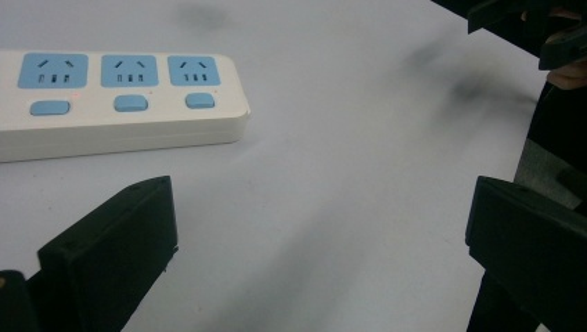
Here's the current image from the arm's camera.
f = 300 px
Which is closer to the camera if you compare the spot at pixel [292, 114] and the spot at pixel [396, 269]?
The spot at pixel [396, 269]
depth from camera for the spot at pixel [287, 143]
9 in
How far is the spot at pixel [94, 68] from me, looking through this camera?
8 in
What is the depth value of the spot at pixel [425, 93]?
13 in
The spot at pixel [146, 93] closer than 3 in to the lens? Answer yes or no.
No
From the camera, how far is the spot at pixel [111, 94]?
7 in
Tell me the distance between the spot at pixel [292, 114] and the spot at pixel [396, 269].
6 in
